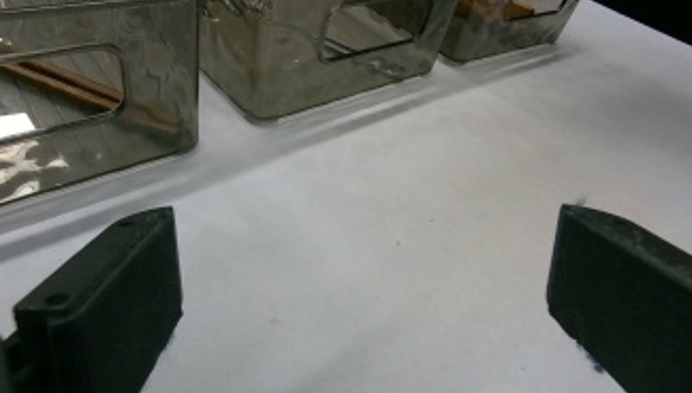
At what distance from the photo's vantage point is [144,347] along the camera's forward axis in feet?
0.262

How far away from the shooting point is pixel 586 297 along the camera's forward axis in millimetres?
85

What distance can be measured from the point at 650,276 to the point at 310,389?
0.358ft

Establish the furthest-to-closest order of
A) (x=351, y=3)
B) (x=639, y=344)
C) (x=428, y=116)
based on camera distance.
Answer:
(x=428, y=116) → (x=351, y=3) → (x=639, y=344)

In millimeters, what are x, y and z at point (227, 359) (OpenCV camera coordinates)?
(-39, 54, 151)

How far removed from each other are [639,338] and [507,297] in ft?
0.408

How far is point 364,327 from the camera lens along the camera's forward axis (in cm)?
17.1

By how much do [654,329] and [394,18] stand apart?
30.6 cm

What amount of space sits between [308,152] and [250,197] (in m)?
0.045

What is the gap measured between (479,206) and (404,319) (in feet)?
0.277

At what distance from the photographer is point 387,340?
16.9 cm

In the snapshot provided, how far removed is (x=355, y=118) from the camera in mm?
269

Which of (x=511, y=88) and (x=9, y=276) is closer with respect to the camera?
(x=9, y=276)

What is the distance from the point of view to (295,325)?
0.165 m

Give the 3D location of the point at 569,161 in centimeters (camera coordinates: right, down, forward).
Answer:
(13.4, -2.1, 28.4)

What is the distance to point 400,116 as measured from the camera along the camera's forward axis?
0.921ft

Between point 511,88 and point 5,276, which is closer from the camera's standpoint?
point 5,276

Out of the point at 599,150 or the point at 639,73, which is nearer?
the point at 599,150

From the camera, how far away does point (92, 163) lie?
18.5cm

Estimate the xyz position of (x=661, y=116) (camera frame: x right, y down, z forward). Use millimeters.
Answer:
(237, -60, 356)

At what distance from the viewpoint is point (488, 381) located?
0.166m

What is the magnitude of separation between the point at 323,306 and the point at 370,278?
0.96 inches

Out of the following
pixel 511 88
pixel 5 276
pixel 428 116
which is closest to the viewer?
pixel 5 276
